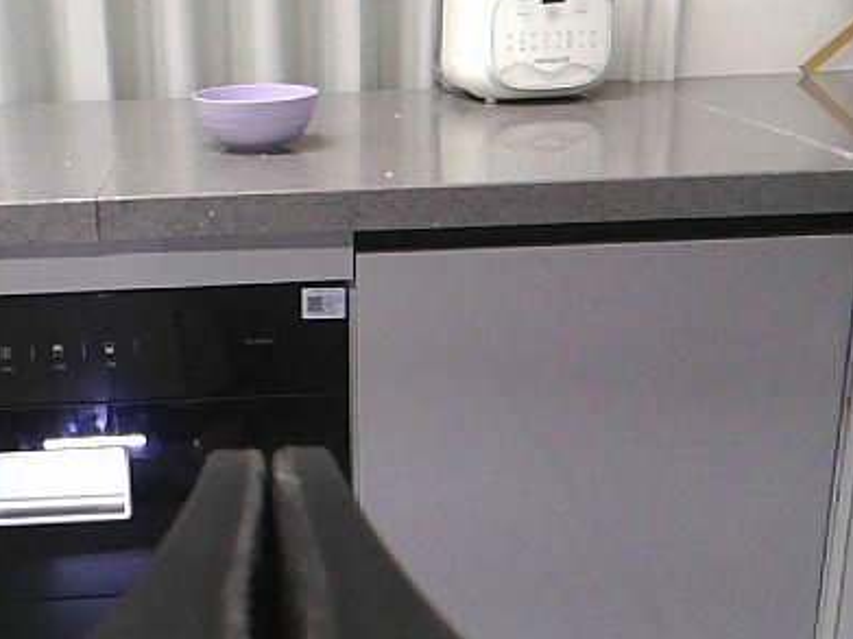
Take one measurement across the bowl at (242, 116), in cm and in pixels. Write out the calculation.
Physical size ≈ 11.4 cm
Opposite edges: (199, 116), (310, 116)
Size in the image = 310 - 199 = 111 px
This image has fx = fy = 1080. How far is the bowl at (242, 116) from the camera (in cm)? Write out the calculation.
Distance = focal length × physical size / size in the image = 1080 × 11.4 / 111 = 110.9 cm
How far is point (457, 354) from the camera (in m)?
1.011
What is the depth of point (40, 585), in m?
1.072
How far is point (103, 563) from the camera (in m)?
1.067
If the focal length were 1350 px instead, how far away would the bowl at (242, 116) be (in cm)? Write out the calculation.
Distance = focal length × physical size / size in the image = 1350 × 11.4 / 111 = 138.6 cm
